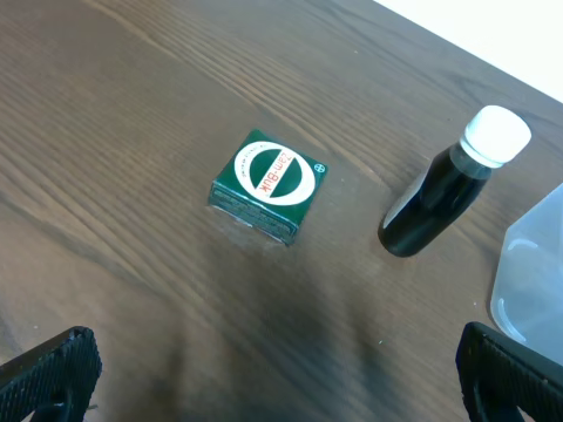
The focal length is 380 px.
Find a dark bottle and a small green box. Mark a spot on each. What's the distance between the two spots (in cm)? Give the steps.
Dark bottle: at (442, 192), depth: about 23.1 cm
Small green box: at (268, 182), depth: about 25.1 cm
Gap in the image plane: about 10.7 cm
Depth gap = 25.1 - 23.1 = 2.0 cm
Distance = sqrt(gap in the image plane^2 + depth gap^2) = sqrt(10.7^2 + 2.0^2) = 10.9 cm
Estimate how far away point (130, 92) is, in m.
0.306
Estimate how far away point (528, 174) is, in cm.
38.7
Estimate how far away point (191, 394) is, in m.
0.190
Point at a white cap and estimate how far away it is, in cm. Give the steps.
Pixel: (496, 136)
Opposite edges: (472, 158), (515, 115)
Size in pixels = sqrt((515 - 472)^2 + (158 - 115)^2) = 61 px
Actual size: about 3.4 cm
Depth = focal length * actual size / size in pixels = 380 * 3.4 / 61 = 21.2 cm
